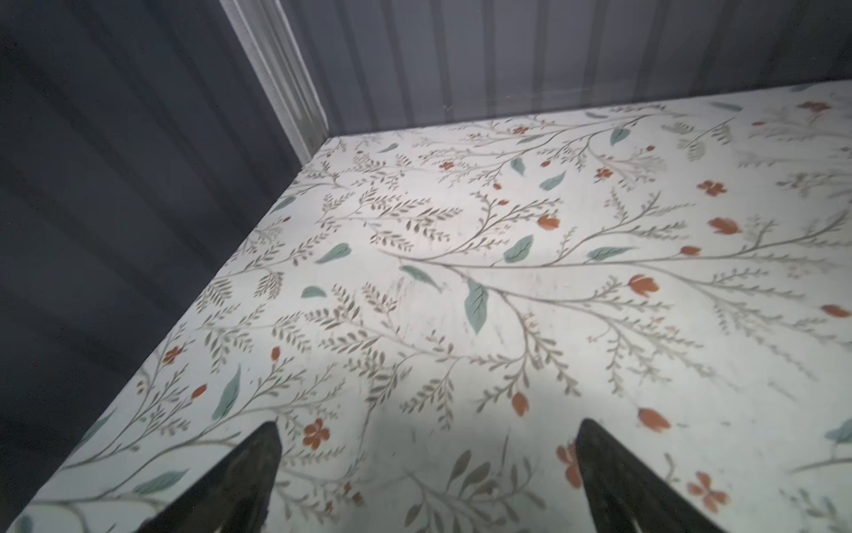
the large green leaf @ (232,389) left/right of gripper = left
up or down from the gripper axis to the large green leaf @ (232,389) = down
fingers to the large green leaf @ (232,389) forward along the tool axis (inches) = 3.0
